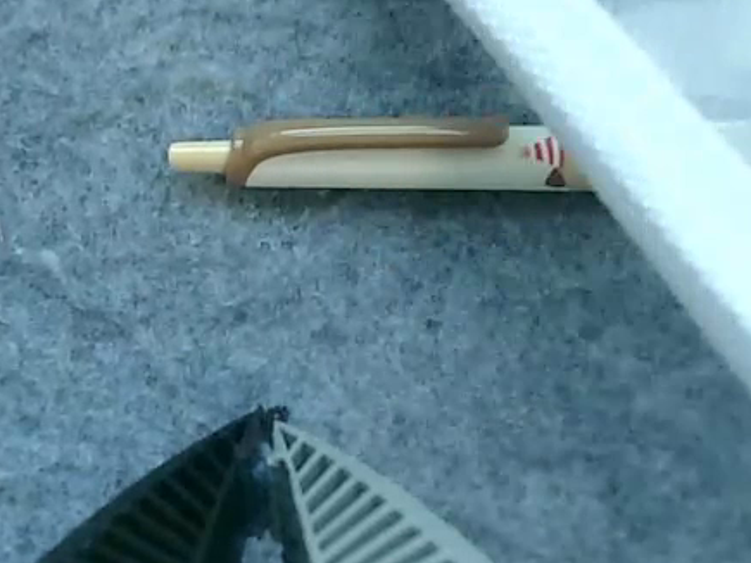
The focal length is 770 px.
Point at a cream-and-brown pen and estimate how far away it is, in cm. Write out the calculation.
Position in the image: (375, 156)
Edge pixels: (379, 189), (380, 118)
Span in the image = √((380 - 379)² + (189 - 118)²) = 71 px
Real span ≈ 1.5 cm
Depth = focal length × real span / span in the image = 770 × 1.5 / 71 = 16.3 cm
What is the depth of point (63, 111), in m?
0.188
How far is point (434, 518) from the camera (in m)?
0.101
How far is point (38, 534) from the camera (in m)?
0.176
